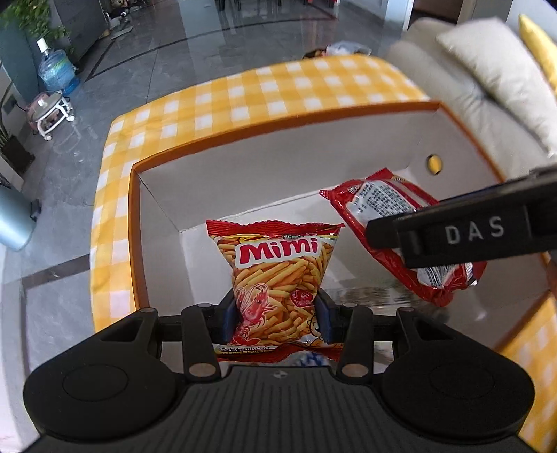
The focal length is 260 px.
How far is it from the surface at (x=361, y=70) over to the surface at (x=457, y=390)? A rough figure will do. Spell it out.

Fifty centimetres

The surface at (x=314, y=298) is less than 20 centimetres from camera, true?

Yes

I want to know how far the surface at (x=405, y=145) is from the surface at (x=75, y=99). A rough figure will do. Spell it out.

One hundred ninety-seven centimetres

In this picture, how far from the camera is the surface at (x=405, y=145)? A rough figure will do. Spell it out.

Twenty-five centimetres

